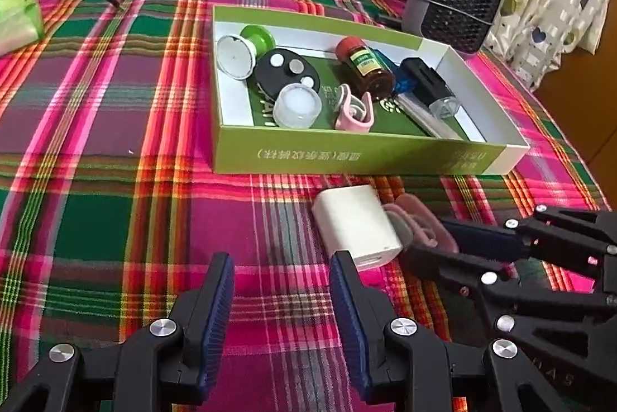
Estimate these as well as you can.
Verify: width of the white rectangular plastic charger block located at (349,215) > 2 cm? Yes.
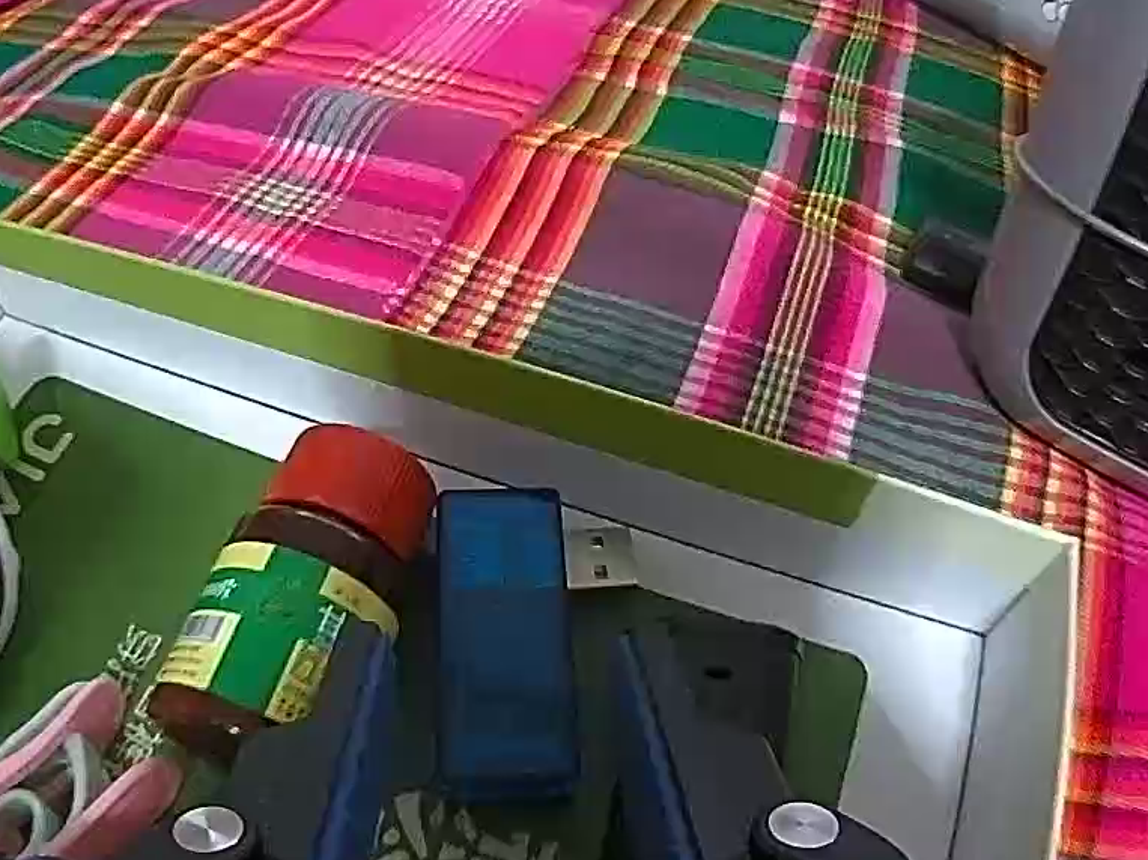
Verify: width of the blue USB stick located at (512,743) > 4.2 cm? No.
